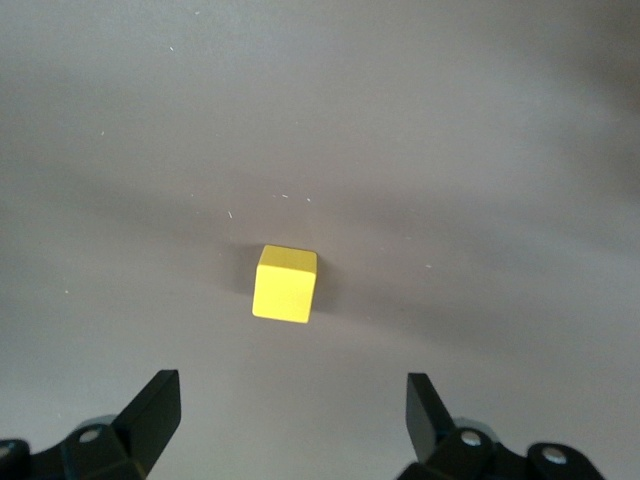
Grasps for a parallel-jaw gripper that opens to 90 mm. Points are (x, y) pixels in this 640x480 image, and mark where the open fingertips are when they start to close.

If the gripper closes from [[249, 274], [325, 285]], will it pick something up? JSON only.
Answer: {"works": true}

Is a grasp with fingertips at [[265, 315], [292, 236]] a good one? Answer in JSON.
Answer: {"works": true}

